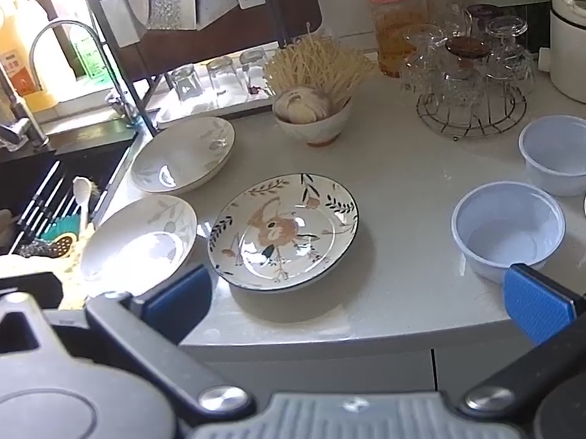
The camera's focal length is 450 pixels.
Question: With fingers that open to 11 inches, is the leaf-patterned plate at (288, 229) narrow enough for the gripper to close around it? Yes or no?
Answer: Yes

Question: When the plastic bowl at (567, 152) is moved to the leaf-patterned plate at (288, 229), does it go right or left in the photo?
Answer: Left

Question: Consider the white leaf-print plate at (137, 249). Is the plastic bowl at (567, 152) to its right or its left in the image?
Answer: Right

